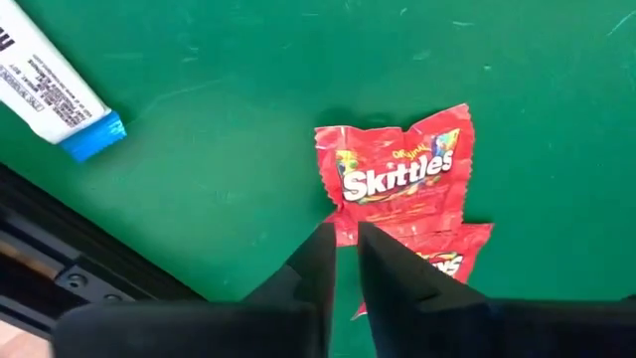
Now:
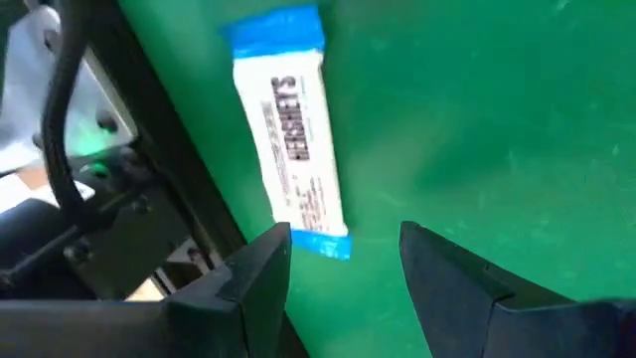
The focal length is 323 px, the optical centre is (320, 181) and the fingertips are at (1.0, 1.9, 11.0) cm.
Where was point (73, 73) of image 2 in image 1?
out of view
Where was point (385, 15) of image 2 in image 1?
out of view
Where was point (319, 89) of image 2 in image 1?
out of view
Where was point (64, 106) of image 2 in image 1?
out of view
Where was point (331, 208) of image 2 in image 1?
[72, 85]
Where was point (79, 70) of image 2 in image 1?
out of view
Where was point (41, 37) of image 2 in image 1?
out of view
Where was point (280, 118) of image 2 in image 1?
out of view
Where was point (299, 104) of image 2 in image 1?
out of view
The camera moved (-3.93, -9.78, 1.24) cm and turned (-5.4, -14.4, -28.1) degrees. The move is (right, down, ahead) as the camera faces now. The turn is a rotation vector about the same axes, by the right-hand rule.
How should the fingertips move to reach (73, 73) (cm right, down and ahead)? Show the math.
In image 1: out of view, so can't triangulate
Depth by eye ≈ 11.4 cm
Right of the camera ≈ -8.9 cm
Down from the camera ≈ -3.9 cm
From the fingertips = (right, down, depth) - fingertips = (-8.9, -3.9, 11.4) - (1.0, 1.9, 11.0) = (-9.9, -5.8, 0.4) cm
Would closing now pinch that exact spot? no
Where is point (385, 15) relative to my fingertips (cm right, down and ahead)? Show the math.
In image 1: out of view, so can't triangulate
Depth by eye ≈ 9.3 cm
Right of the camera = (x - centre x) · depth / focal length = (385 - 320) · 9.3 / 323 = 1.9 cm
Down from the camera = (y - centre y) · depth / focal length = (15 - 181) · 9.3 / 323 = -4.8 cm
From the fingertips = (right, down, depth) - fingertips = (1.9, -4.8, 9.3) - (1.0, 1.9, 11.0) = (0.9, -6.7, -1.7) cm
Would closing now pinch that exact spot? no
